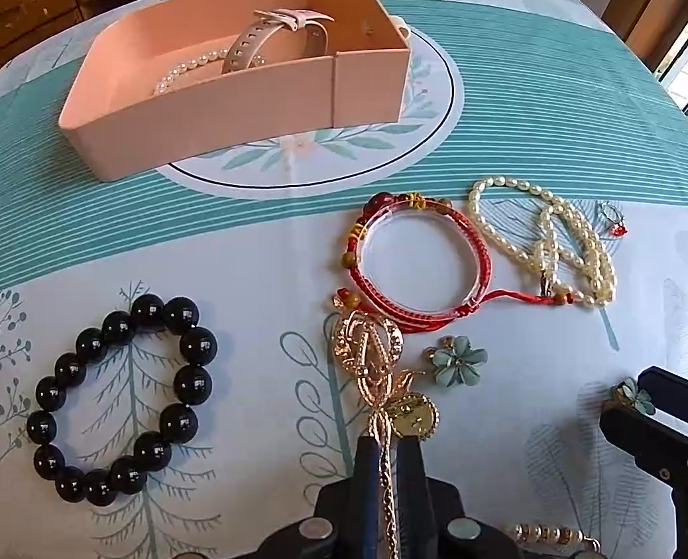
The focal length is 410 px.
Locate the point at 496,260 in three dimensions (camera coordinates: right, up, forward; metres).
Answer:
(0.069, 0.010, 0.177)

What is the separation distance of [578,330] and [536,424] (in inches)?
1.97

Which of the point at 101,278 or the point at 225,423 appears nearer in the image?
the point at 225,423

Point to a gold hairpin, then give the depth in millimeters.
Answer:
(382, 402), 145 millimeters

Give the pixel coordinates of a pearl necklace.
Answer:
(555, 243)

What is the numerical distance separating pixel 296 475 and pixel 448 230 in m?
0.124

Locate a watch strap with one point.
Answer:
(276,34)

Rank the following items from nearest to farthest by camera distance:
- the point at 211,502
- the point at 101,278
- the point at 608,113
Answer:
the point at 211,502 → the point at 101,278 → the point at 608,113

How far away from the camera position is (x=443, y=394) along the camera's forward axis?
15.1 cm

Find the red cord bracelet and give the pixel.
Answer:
[415, 256]

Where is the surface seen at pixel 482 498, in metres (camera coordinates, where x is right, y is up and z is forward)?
(0.052, -0.082, 0.132)

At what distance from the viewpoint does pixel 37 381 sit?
0.151 meters

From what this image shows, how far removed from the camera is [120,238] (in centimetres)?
18.2

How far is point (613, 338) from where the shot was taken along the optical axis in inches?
6.34

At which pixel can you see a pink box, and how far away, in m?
(243, 77), 0.167 m

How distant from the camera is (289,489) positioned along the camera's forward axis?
135 mm

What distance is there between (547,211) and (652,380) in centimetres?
9.7

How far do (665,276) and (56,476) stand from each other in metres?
0.318

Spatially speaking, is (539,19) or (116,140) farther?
(539,19)

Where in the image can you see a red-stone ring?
[614, 220]

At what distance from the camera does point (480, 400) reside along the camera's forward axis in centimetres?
14.9

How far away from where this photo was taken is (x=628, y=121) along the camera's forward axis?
0.772 ft

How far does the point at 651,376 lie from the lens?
0.453 ft
